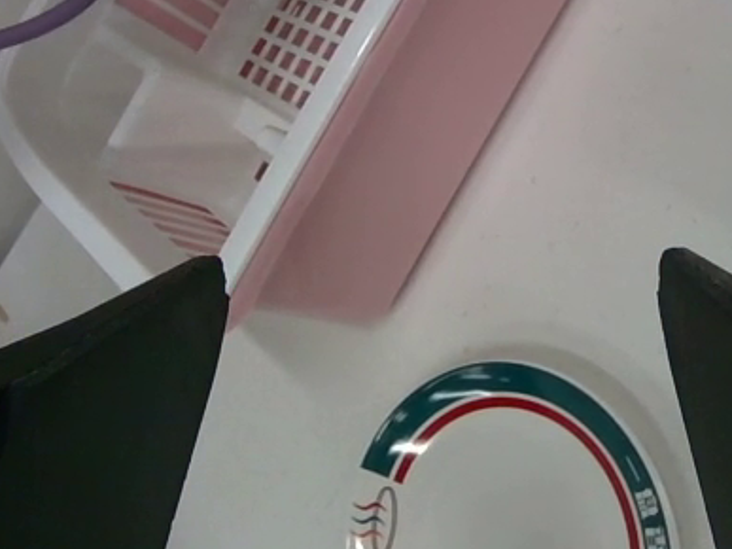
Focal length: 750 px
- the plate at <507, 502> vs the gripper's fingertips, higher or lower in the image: lower
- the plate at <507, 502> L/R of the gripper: right
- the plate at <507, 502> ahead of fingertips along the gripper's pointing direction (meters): 0.030
